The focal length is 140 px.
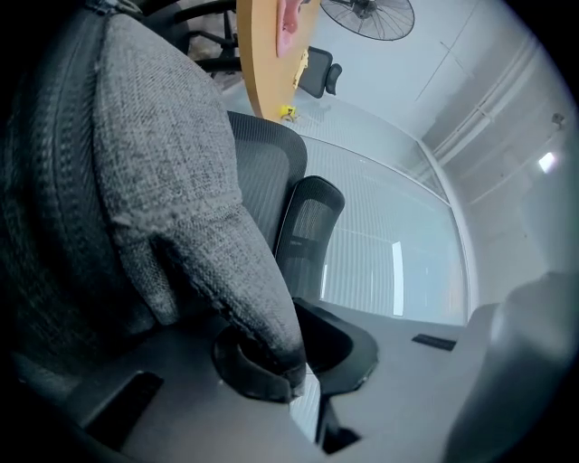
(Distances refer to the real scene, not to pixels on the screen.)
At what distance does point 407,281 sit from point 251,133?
0.82m

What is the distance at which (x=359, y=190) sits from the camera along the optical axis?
25.37 inches

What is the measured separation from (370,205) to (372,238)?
0.17 m

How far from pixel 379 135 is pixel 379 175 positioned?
66.5 centimetres

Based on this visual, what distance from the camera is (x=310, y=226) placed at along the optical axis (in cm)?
31.5

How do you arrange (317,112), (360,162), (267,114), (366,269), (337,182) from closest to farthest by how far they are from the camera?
(267,114) → (366,269) → (337,182) → (360,162) → (317,112)

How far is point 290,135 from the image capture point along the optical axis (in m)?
0.26

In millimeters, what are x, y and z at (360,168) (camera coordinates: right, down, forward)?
(409, -364, 711)

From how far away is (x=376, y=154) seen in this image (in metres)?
0.82

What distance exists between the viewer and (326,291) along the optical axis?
445 millimetres

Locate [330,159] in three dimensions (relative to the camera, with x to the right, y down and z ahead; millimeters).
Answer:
(219, -390, 686)

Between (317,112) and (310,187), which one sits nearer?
(310,187)

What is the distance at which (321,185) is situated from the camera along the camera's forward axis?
0.28 meters

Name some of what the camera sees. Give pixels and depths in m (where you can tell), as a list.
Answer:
- grey bag (153, 163)
- chair (308, 212): 0.304 m

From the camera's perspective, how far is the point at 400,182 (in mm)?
760

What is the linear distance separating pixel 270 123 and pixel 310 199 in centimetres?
17.8

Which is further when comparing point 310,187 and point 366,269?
point 366,269

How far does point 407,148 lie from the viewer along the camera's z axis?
105.3cm
